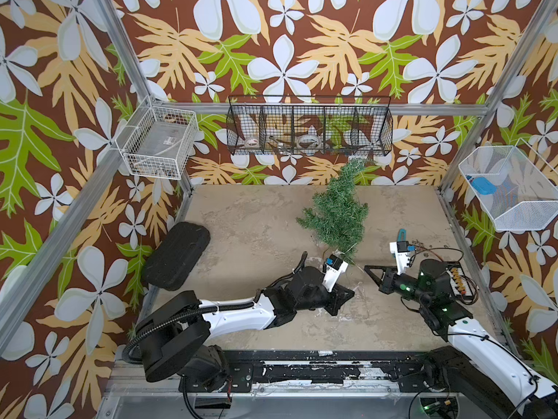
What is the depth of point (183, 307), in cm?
45.6
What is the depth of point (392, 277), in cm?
70.6
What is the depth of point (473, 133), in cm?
102.6
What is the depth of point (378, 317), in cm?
87.0
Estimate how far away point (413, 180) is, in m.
1.252
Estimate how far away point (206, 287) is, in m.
0.943
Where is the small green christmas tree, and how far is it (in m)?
(337, 216), 0.790 m
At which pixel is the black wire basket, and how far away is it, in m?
(302, 125), 0.986 m
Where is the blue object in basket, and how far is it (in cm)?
(484, 186), 87.4 cm
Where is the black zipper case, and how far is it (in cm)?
(179, 248), 95.6 cm
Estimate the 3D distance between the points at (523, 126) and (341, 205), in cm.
63.3
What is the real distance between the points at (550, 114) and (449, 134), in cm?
34.8
